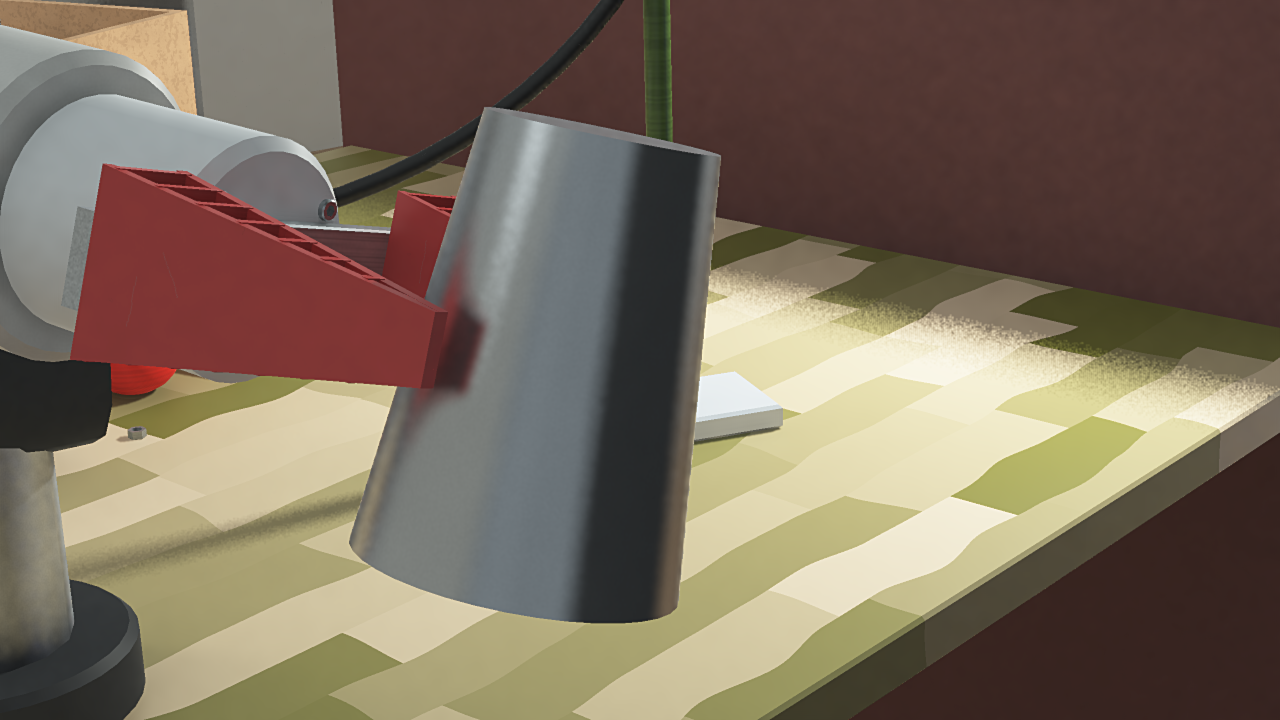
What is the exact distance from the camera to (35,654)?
0.896 metres

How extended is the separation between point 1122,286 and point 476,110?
643 mm

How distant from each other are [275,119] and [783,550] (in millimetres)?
3968

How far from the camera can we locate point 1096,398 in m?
1.273

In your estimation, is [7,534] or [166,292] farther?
[7,534]

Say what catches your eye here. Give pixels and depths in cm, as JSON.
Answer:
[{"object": "cup", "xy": [554, 380], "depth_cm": 37.9}]

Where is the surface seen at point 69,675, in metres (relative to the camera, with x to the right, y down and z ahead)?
(-0.244, 0.135, 0.884)

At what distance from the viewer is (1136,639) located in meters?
1.534

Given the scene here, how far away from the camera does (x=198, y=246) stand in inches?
15.37

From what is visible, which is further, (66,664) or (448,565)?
(66,664)

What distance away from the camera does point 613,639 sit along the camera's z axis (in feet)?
3.218

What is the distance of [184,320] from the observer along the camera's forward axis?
1.288 ft

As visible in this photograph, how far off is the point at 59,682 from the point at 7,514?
75 millimetres

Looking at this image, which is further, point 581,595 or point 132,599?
point 132,599

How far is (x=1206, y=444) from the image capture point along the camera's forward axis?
1.207 metres

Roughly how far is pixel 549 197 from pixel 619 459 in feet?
0.165

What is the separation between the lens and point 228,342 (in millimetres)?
390

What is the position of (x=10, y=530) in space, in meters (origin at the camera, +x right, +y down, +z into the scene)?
(-0.266, 0.072, 0.874)
